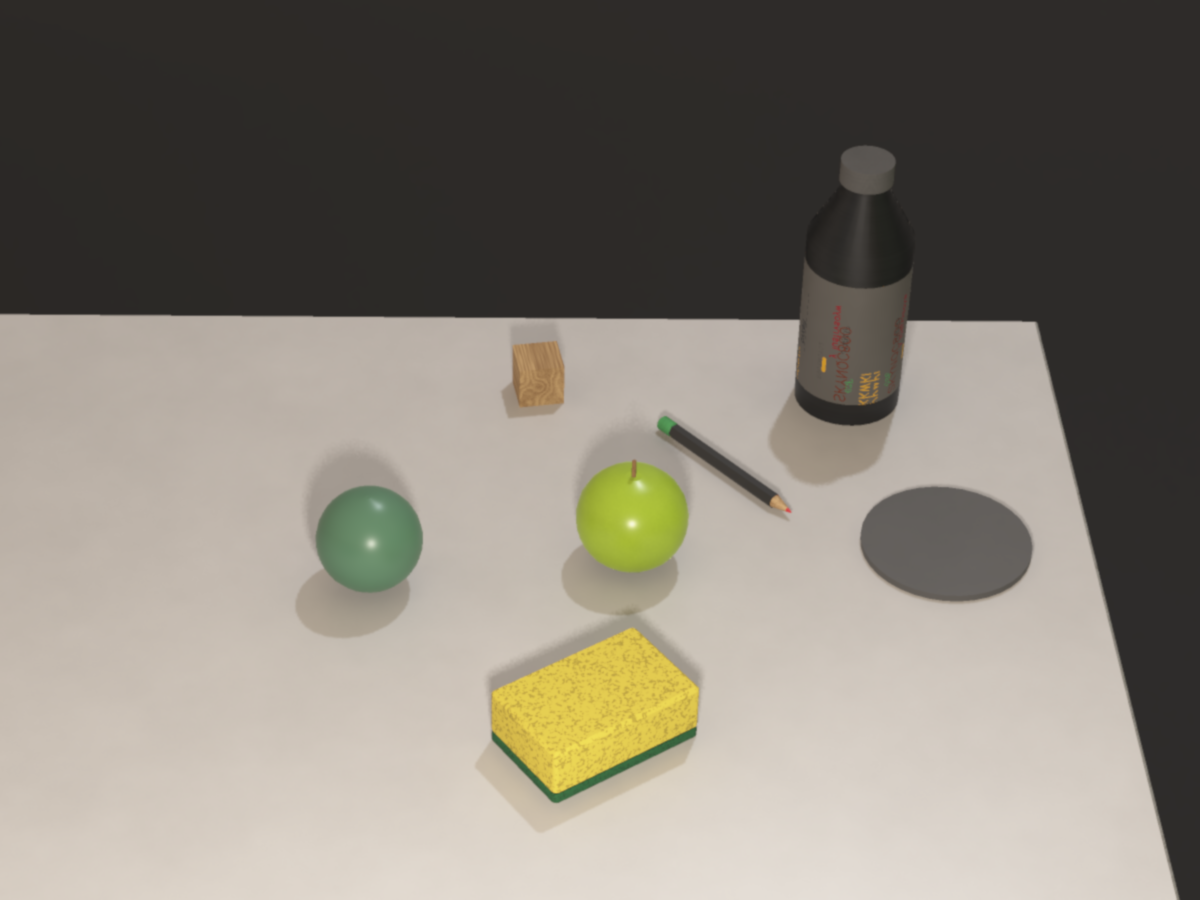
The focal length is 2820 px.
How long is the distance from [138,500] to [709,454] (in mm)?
319

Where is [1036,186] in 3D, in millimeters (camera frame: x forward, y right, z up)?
(3180, 492, 297)

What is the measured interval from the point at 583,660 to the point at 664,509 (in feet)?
0.374

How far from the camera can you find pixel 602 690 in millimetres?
1396

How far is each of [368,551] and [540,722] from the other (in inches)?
5.91

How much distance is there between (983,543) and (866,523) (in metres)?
0.065

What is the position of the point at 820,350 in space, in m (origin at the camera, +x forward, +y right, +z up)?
(1.605, 0.125, 0.057)

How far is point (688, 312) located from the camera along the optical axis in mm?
2968

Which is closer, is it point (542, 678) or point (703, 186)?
point (542, 678)

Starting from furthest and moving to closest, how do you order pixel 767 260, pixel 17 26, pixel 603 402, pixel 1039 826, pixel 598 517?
pixel 17 26 → pixel 767 260 → pixel 603 402 → pixel 598 517 → pixel 1039 826

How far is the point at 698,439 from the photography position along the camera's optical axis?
5.254ft

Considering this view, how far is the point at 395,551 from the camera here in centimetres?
147.0

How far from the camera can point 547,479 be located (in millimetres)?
1583

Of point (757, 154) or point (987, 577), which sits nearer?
point (987, 577)

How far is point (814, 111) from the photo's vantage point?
3.298 m

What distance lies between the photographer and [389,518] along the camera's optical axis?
147.0cm

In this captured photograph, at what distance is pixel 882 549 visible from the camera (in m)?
1.534
